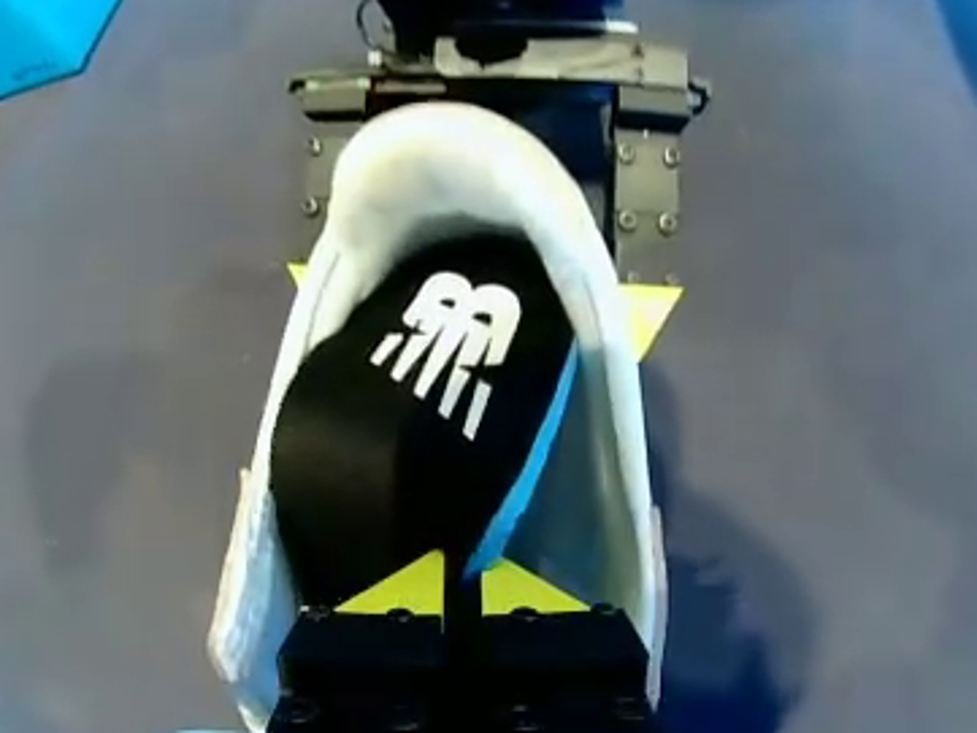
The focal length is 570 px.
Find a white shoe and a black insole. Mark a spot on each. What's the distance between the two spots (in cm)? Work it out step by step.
White shoe: pixel (437, 171), depth ~ 10.2 cm
Black insole: pixel (412, 415), depth ~ 10.8 cm
Difference in the image plane ~ 4.6 cm
Depth difference = 10.8 - 10.2 = 0.6 cm
Straight-line distance = sqrt(difference in the image plane**2 + depth difference**2) = sqrt(4.6**2 + 0.6**2) = 4.6 cm
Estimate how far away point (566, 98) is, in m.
0.16
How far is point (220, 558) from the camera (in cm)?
20.9
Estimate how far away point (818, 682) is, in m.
0.16
